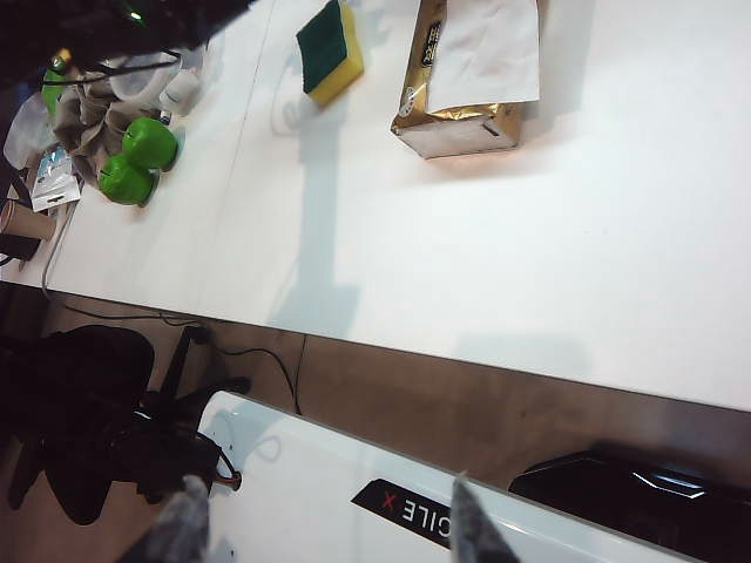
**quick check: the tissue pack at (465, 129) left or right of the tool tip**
right

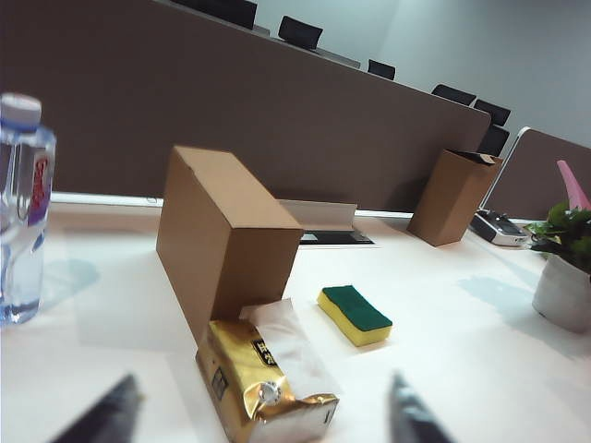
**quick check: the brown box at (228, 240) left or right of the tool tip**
left

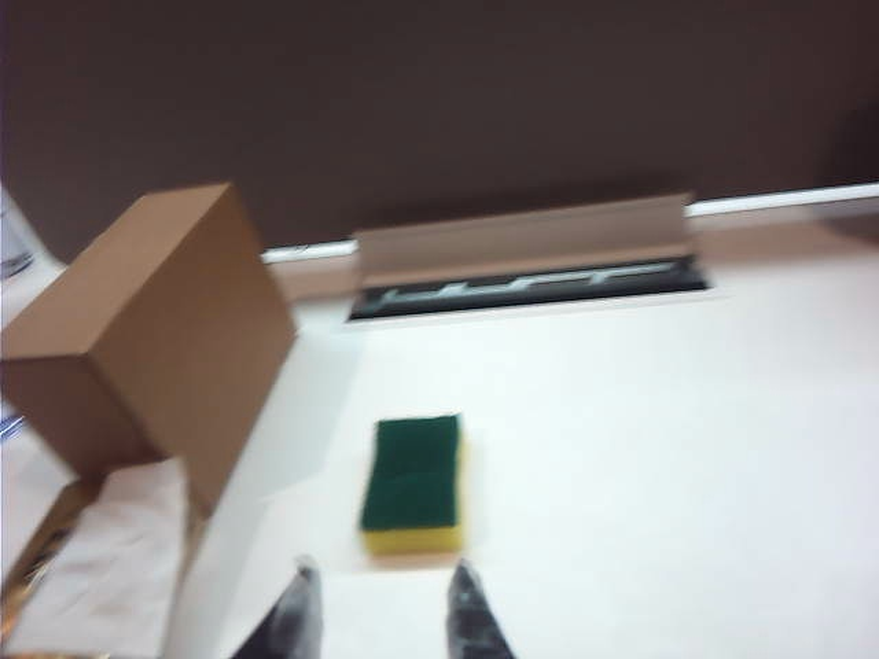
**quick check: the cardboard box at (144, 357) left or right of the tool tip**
left

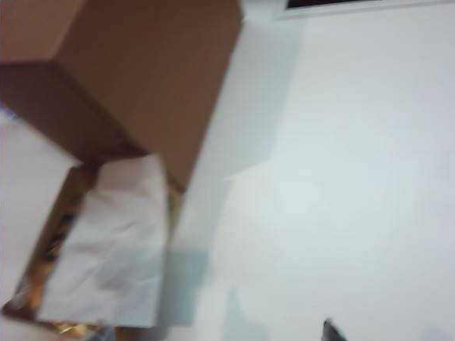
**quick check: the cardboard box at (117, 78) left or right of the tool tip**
left

